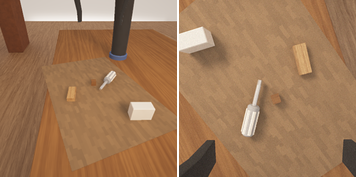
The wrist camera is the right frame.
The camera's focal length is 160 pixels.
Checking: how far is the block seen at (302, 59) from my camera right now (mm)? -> ~316 mm
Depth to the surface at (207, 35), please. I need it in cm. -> ~29.8 cm
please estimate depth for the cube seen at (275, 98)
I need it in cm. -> ~32.2 cm
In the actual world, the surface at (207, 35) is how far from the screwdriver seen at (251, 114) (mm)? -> ~175 mm
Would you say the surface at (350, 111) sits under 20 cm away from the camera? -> No
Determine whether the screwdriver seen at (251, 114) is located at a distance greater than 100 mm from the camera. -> Yes
